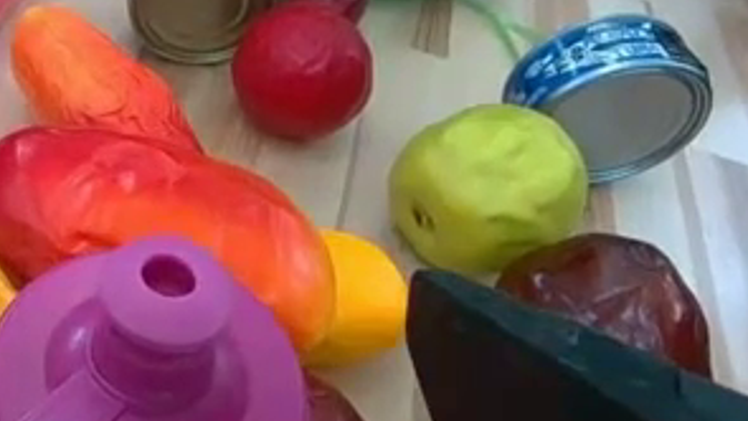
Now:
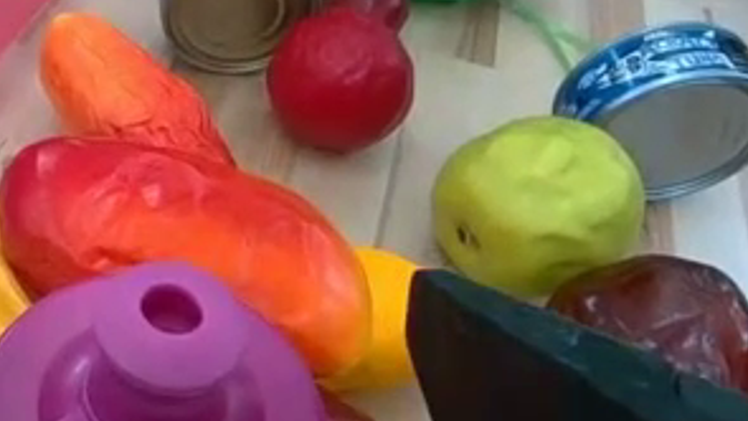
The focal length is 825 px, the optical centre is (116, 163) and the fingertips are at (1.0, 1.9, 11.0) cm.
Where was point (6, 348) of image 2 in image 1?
[12, 319]
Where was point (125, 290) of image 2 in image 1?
[124, 261]
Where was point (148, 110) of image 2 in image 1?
[119, 100]
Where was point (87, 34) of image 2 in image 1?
[58, 27]
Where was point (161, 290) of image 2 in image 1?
[157, 259]
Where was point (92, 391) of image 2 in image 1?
[96, 351]
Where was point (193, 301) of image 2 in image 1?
[187, 269]
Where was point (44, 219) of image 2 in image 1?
[24, 205]
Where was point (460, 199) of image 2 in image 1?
[416, 183]
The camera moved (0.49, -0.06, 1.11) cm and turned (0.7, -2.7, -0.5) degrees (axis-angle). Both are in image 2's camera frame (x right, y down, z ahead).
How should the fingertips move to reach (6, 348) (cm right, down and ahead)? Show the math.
Match in image 1: (12, 319)
Lens distortion: small
With the camera's turn undone = (12, 319) rotated by (-0.7, 2.7, 0.5) degrees = (50, 328)
Disparity in x = 50 − 6 = 44 px
Pixels from centre = 50 − 116 = -66 px
Depth = (focal length × move right − pixels from centre × move ahead) / disparity = (825 × 0.49 − (-66) × 1.11) / 44 = (404.25 − (-73.26)) / 44 = 477.51 / 44 = 10.9 cm
Right of the camera = (x − centre x) × depth / focal length = (6 − 116) × 10.9 / 825 = -1.5 cm
Down from the camera = (y − centre y) × depth / focal length = (348 − 163) × 10.9 / 825 = 2.4 cm
From the fingertips = (right, down, depth) − fingertips = (-1.5, 2.4, 10.9) − (1.0, 1.9, 11.0) = (-2.5, 0.5, -0.1) cm
Between the fingers? maybe
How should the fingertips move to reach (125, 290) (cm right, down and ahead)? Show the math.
Match in image 1: (124, 261)
Lens distortion: small
With the camera's turn undone = (124, 261) rotated by (-0.7, 2.7, 0.5) degrees = (162, 272)
Disparity in x = 162 − 125 = 37 px
Pixels from centre = 162 − 116 = 46 px
Depth = (focal length × move right − pixels from centre × move ahead) / disparity = (825 × 0.49 − 46 × 1.11) / 37 = (404.25 − 51.06) / 37 = 353.19 / 37 = 9.5 cm
Right of the camera = (x − centre x) × depth / focal length = (125 − 116) × 9.5 / 825 = 0.1 cm
Down from the camera = (y − centre y) × depth / focal length = (290 − 163) × 9.5 / 825 = 1.5 cm
From the fingertips = (right, down, depth) − fingertips = (0.1, 1.5, 9.5) − (1.0, 1.9, 11.0) = (-0.9, -0.4, -1.5) cm
Between the fingers? yes
